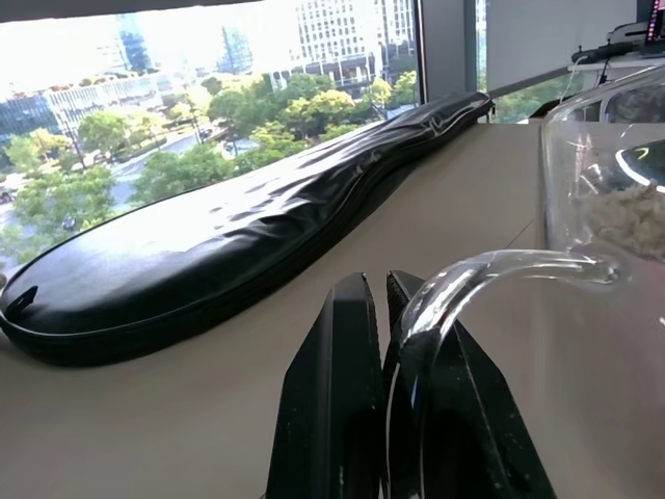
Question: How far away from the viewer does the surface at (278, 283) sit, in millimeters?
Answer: 310 millimeters.

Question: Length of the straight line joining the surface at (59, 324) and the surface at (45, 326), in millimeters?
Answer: 12 millimeters.

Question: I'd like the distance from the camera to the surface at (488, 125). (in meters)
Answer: 0.68 meters.

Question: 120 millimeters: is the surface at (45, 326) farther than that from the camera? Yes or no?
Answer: Yes.

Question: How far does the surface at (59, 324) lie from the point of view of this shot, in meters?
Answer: 0.26 meters.

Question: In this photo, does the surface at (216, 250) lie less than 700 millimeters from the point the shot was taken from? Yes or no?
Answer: Yes.

